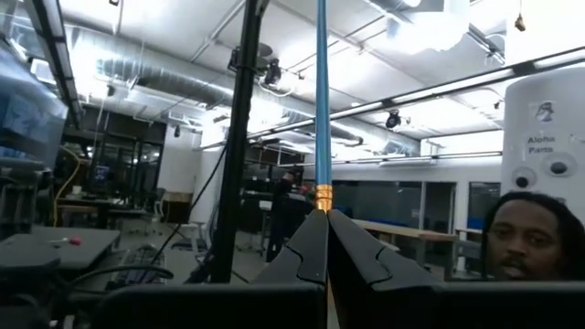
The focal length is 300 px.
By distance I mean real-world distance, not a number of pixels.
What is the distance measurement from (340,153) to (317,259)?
590.5 centimetres

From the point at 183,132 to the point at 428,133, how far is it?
453.6cm

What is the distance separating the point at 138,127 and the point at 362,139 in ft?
12.991

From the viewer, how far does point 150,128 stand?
503.0 cm

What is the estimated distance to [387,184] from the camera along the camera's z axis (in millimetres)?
5724

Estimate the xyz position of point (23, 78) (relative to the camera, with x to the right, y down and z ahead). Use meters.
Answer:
(-0.813, -0.267, 0.877)

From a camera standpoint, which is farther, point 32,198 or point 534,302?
point 32,198

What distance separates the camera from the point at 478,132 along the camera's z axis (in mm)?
5429

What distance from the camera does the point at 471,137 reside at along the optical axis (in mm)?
5439

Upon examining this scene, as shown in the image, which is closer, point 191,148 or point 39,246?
point 39,246

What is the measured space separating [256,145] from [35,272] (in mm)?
5103

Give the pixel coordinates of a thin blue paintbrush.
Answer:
(322,100)

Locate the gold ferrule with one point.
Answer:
[322, 198]

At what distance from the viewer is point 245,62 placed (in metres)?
0.660

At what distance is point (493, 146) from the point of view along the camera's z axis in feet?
17.289

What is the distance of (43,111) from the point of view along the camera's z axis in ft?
3.442

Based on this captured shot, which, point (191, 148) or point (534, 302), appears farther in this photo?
point (191, 148)

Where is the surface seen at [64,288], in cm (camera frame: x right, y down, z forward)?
(-60.6, 31.8, 77.0)

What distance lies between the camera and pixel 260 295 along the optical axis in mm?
35
